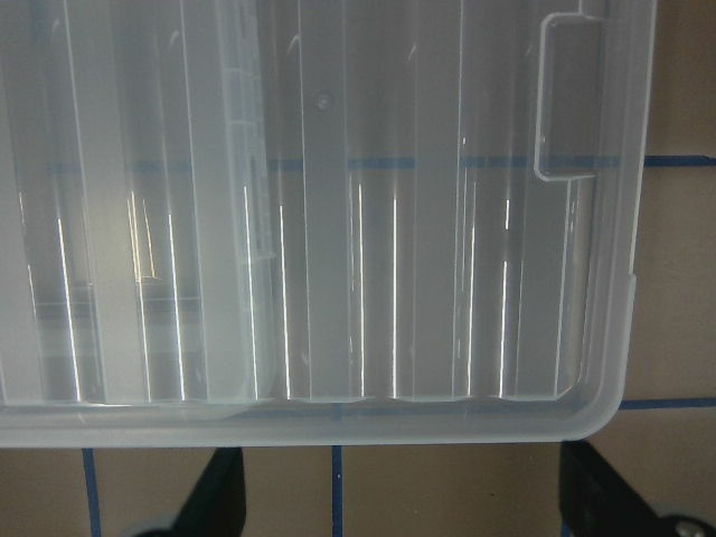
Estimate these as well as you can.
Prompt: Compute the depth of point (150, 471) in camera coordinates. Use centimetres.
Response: The camera is 51.5 centimetres from point (150, 471).

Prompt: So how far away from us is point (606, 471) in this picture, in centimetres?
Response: It's roughly 12.5 centimetres from the lens.

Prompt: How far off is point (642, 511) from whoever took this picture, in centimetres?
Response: Depth: 11.1 centimetres.

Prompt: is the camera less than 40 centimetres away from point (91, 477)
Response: nope

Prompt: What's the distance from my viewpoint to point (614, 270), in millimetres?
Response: About 289 millimetres from the camera.

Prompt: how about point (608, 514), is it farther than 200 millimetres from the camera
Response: nope

